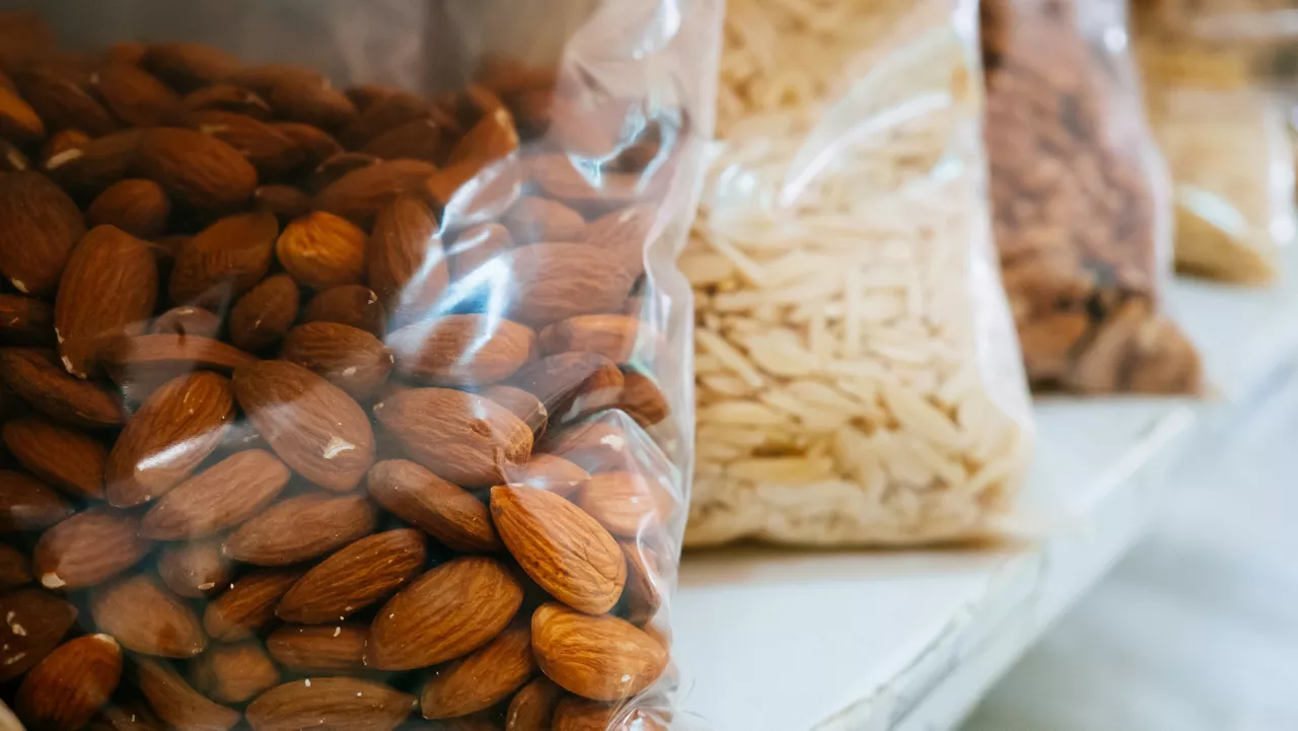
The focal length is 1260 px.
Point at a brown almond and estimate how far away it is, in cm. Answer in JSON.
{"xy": [444, 614], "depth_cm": 17.2}
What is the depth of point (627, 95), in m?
0.24
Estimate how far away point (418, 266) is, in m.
0.19
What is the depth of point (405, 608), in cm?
17.1
